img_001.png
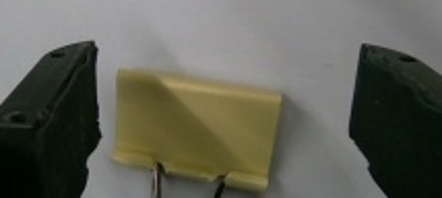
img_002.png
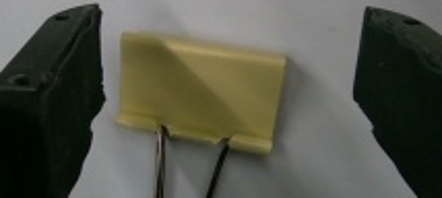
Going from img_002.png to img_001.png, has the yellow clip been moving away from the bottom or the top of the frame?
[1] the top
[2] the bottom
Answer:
1
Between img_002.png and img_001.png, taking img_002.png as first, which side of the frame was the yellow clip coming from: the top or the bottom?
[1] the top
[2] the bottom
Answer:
1
